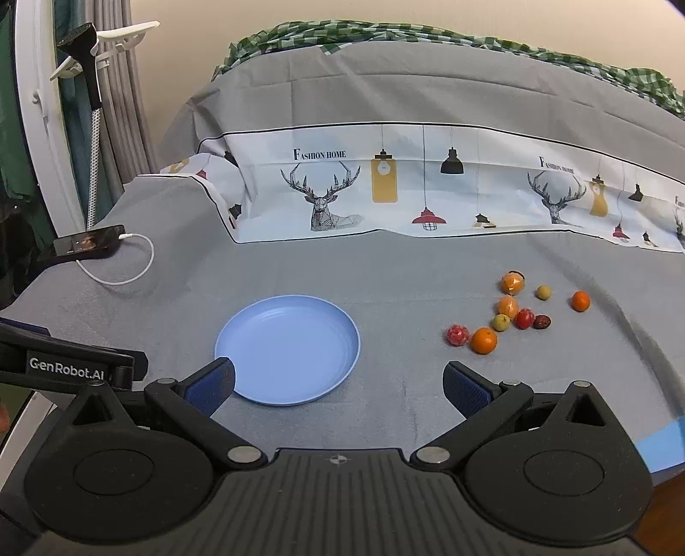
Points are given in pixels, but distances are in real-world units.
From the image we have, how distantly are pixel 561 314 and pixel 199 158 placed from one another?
0.86 meters

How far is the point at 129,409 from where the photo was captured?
2.90 inches

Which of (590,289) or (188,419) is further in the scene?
(590,289)

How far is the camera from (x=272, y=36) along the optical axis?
26.32 inches

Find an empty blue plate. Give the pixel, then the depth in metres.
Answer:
[287, 348], 0.436 metres

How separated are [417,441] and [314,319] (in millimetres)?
234

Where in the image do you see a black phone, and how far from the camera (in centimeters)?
(88, 243), 37.1 centimeters

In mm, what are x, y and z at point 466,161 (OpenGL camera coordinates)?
(297, 296, -677)

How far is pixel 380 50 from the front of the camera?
0.61 meters

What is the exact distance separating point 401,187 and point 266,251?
35.5cm

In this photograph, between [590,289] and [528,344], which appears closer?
[528,344]

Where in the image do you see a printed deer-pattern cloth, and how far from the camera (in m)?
[406, 188], 0.737 m

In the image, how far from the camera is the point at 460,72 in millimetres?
595

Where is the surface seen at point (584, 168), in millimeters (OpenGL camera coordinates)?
(642, 311, -621)

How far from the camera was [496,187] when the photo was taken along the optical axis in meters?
0.70

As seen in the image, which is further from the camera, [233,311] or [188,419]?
[233,311]

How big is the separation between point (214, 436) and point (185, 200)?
590mm

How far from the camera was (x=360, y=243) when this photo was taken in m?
0.66

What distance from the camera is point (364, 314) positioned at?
0.49 metres

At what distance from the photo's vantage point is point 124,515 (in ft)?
0.11
